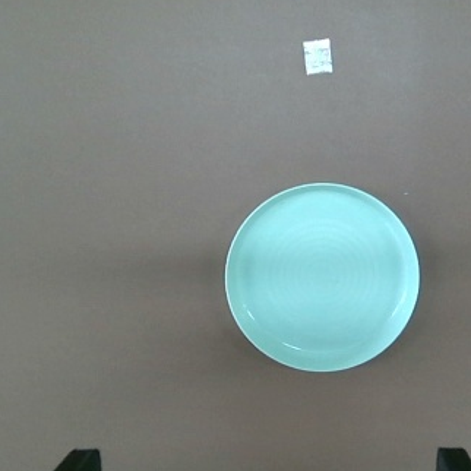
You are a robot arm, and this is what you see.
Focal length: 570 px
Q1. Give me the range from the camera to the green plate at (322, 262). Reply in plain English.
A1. Seen from the camera, the green plate at (322, 262) lies at a depth of 55.0 centimeters.

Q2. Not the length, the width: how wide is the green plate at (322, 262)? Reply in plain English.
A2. The green plate at (322, 262) has a width of 18.4 centimeters.

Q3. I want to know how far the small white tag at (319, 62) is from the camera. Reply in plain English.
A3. Measured from the camera, the small white tag at (319, 62) is 51.6 centimeters away.

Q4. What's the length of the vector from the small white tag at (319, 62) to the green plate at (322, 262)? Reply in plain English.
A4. The distance separating the small white tag at (319, 62) and the green plate at (322, 262) is roughly 18.7 centimeters.

